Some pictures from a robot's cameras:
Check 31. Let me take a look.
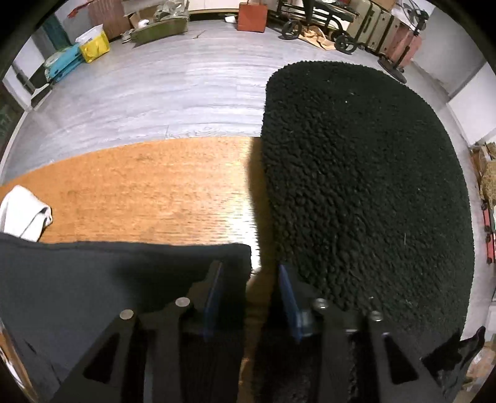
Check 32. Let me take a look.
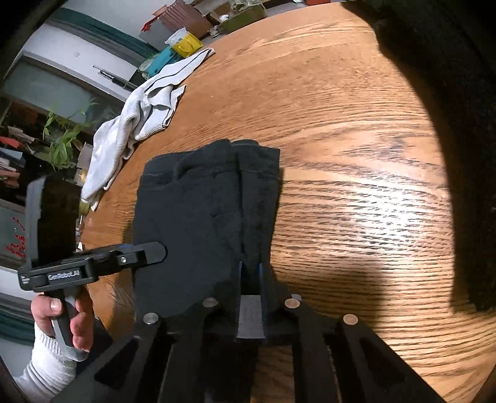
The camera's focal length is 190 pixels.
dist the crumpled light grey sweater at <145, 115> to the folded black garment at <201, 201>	29.2 centimetres
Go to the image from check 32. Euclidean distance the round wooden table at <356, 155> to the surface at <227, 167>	9.9 centimetres
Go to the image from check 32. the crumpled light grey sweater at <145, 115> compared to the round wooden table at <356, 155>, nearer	the round wooden table
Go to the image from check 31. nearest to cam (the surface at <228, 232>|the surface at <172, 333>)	the surface at <172, 333>
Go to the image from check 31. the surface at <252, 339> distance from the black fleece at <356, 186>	14.3 centimetres
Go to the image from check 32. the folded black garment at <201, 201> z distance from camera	15.1 centimetres
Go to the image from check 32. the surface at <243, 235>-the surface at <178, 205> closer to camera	the surface at <243, 235>
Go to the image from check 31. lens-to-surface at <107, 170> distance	15.4 centimetres
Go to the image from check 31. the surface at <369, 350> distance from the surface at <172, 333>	6.8 centimetres
